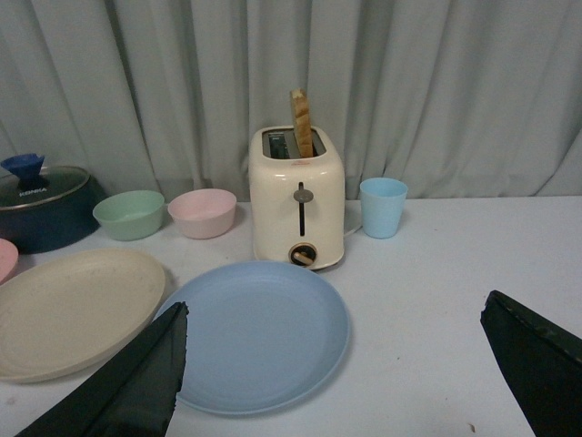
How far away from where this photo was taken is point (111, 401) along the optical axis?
65 millimetres

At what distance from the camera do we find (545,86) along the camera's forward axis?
1.938 ft

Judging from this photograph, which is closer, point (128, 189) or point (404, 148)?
point (404, 148)

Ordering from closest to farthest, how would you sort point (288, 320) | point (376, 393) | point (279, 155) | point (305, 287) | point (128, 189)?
1. point (376, 393)
2. point (288, 320)
3. point (305, 287)
4. point (279, 155)
5. point (128, 189)

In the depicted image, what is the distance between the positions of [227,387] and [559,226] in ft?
2.01

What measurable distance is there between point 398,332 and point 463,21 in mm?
471

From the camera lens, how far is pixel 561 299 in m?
0.47

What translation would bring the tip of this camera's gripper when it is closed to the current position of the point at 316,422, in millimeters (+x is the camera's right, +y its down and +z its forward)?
(15, 163, 234)

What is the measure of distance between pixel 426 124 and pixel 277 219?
1.122 feet

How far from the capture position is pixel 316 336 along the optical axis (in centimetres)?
41.8

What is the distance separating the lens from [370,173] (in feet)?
2.23

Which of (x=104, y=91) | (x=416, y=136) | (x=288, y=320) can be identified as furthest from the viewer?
(x=416, y=136)

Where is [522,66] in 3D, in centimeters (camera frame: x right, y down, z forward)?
(36.9, -24.9, 57.3)

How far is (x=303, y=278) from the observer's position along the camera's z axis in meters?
0.49

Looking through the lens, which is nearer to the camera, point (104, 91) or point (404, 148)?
point (104, 91)

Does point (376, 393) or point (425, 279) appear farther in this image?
point (425, 279)

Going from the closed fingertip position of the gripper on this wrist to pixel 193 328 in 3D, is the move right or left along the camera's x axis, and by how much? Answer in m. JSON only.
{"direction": "left", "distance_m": 0.125}

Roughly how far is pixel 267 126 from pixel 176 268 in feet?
0.92

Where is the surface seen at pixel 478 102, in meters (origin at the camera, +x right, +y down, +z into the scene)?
(0.317, -0.204, 0.607)

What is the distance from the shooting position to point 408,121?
2.031 feet

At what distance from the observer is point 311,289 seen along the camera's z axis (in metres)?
0.47

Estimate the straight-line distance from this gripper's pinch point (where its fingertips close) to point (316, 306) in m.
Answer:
0.37

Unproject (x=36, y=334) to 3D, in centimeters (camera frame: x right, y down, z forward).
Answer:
(-30.5, 13.4, 43.0)

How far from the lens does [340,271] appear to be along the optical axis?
0.53m

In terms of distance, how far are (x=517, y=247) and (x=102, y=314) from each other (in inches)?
24.34

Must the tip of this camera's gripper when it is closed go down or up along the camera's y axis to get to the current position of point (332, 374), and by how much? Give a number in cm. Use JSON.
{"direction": "down", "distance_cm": 13.7}

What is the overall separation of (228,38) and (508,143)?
0.52 metres
